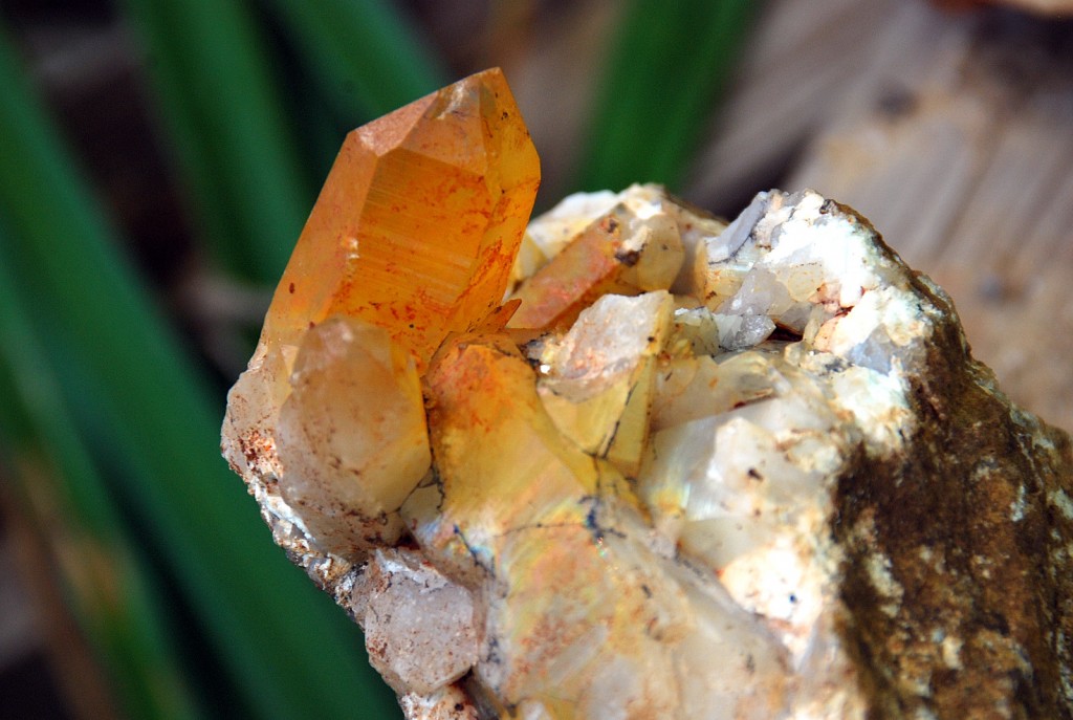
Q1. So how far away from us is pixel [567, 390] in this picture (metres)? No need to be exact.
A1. Approximately 0.15 metres

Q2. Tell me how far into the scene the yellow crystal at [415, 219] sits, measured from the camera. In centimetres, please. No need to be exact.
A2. Approximately 15 centimetres

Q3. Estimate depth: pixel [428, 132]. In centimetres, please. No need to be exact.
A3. Approximately 15 centimetres

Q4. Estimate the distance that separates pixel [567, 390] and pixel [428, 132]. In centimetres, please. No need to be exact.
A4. Approximately 3 centimetres

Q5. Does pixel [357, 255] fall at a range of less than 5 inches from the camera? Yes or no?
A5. No

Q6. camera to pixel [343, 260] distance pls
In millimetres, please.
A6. Approximately 151 millimetres

